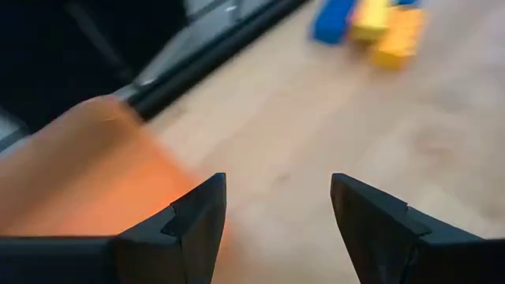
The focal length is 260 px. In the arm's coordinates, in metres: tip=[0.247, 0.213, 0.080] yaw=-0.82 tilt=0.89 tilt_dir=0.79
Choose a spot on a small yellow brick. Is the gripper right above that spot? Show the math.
Small yellow brick: pixel (368, 28)
Spot straight below the gripper: (274, 232)
Gap right in the image ≈ 0.088 m
Gap up in the image ≈ 0.162 m
Image right, in the arm's axes = (cos(yaw), sin(yaw)) = (cos(-0.82), sin(-0.82)) = (0.682, -0.731)
Image up, in the arm's axes = (-sin(yaw), cos(yaw)) = (0.731, 0.682)
Move = gap right · image right + gap up · image up = 0.088 · (0.682, -0.731) + 0.162 · (0.731, 0.682) = (0.178, 0.046) m
New position = tip + move = (0.247, 0.213) + (0.178, 0.046) = (0.425, 0.259) m
Length of the move = √(0.178² + 0.046²) = 0.184 m
Lined up (within 0.02 m)? 0.184 ≥ 0.02, so no
